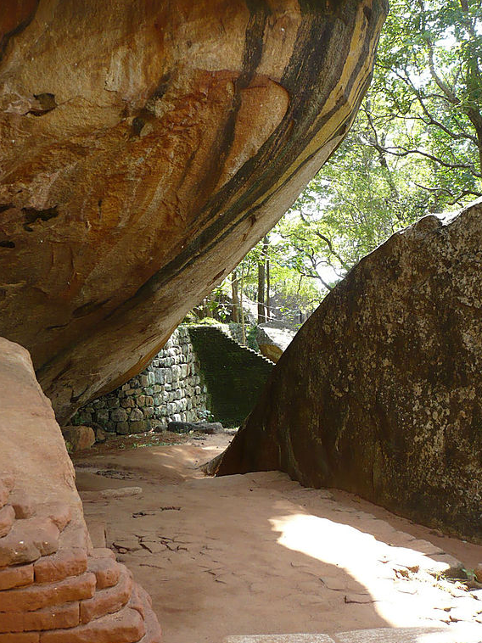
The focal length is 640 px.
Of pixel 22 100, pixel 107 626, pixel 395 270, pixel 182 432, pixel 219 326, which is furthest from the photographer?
pixel 219 326

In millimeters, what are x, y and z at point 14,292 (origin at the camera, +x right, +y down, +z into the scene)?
(-1991, -258, 5574)

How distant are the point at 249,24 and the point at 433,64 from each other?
9.77 meters

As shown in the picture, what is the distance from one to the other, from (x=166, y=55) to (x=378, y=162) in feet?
46.9

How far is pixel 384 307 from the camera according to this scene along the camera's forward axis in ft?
16.0

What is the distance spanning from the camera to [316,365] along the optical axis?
214 inches

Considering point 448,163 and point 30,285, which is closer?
point 30,285

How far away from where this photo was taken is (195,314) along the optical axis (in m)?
16.3

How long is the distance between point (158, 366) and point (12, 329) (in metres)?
6.60

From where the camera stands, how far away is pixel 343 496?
491 cm

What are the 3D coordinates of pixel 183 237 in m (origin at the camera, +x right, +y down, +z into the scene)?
(-0.50, -0.73, 5.52)

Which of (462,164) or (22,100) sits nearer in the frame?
(22,100)

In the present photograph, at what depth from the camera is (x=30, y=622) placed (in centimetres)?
190

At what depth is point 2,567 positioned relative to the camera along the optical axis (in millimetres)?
1936

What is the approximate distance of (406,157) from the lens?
17.3 m

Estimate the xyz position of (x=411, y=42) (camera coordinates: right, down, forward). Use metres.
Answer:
(2.90, -4.75, 10.86)

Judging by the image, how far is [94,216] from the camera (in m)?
5.05

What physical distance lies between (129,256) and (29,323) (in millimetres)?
1302

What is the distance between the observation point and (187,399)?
44.8ft

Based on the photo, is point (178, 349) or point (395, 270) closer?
point (395, 270)

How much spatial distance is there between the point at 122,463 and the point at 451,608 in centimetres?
546

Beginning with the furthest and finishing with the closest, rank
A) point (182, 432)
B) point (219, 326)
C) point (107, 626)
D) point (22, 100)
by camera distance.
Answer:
point (219, 326)
point (182, 432)
point (22, 100)
point (107, 626)

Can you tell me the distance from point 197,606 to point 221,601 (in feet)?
0.43
